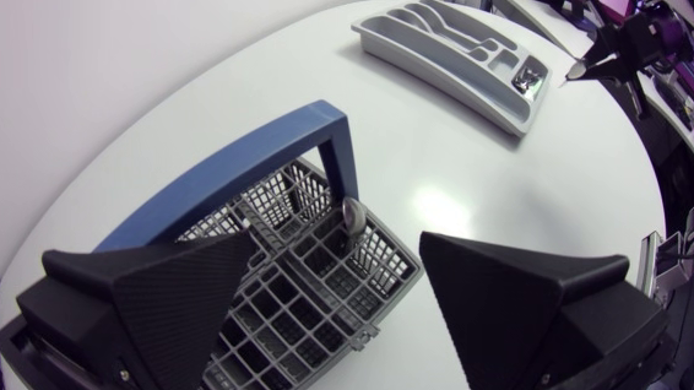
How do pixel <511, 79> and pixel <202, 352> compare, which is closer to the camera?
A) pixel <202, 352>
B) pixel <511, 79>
A)

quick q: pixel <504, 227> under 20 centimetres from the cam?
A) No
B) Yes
A)

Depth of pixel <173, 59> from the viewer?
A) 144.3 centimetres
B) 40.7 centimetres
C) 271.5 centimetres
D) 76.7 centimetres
B)

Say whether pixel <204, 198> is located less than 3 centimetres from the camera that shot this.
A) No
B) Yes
A)

